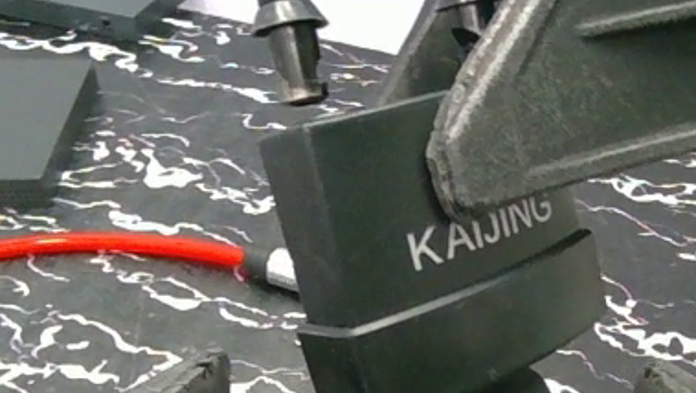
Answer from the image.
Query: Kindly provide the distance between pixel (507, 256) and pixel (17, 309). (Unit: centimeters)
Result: about 45.4 cm
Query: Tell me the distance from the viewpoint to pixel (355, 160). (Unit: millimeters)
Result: about 118 mm
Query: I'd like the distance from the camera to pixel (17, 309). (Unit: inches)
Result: about 20.2 in
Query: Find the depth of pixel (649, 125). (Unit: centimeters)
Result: about 13.3 cm
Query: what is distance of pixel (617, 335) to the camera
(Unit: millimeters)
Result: about 486 mm
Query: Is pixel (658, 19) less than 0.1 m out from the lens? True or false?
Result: false
